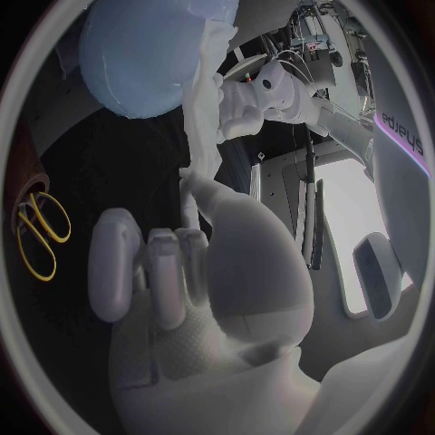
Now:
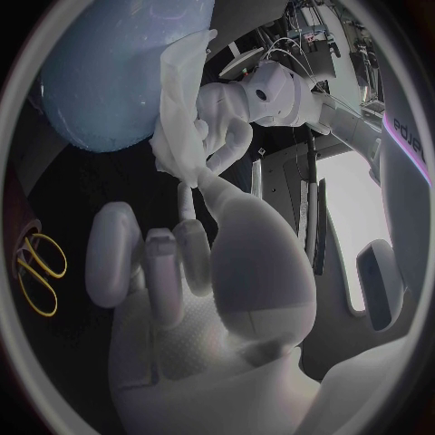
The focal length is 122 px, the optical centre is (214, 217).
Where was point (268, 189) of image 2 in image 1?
[266, 193]
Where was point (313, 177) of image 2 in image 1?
[311, 177]
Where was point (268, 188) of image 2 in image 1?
[266, 191]
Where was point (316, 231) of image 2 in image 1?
[314, 229]
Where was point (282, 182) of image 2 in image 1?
[280, 187]
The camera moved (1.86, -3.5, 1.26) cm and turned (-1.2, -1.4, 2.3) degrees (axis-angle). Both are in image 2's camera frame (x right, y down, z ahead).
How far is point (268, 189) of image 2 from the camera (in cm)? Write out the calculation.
Same point in image 1: (266, 193)
Lens distortion: too large to triangulate
Estimated depth ≈ 209.8 cm
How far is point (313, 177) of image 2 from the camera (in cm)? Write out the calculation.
Same point in image 1: (311, 177)
Lens distortion: too large to triangulate
Estimated depth ≈ 48.4 cm
